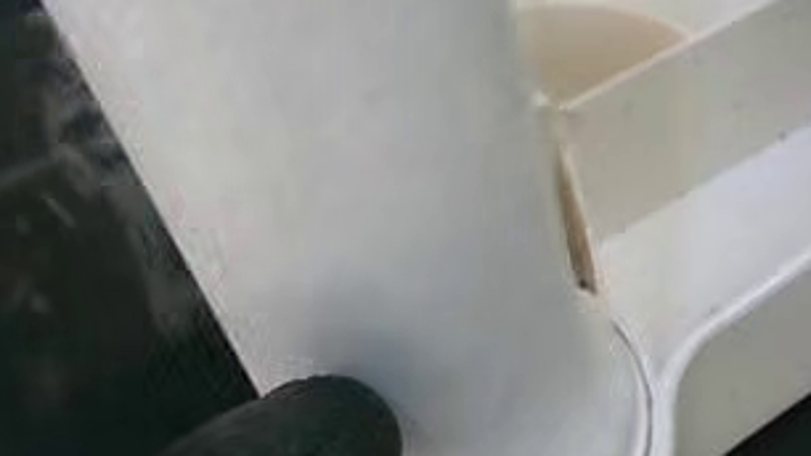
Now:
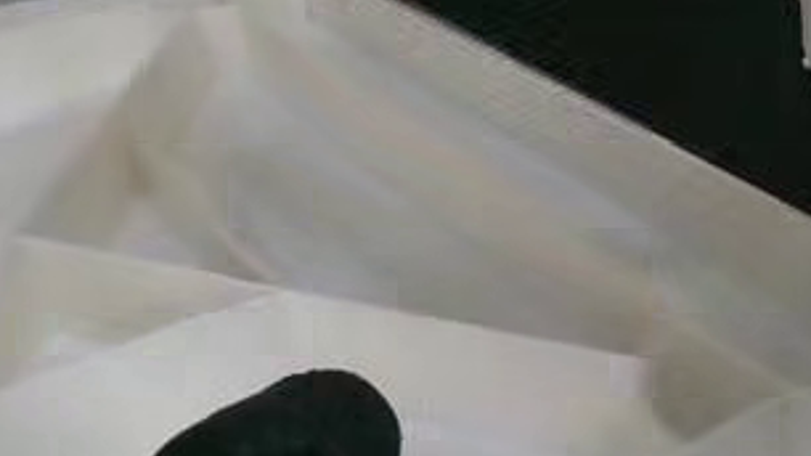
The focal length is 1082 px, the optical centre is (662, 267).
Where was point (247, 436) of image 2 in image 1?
on the gripper
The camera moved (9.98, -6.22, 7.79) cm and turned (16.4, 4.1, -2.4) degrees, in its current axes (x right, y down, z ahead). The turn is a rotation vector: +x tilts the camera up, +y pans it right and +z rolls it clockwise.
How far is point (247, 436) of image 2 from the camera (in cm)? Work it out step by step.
Match in image 1: it moves with the camera, so can't triangulate
Estimated depth ≈ 7.8 cm
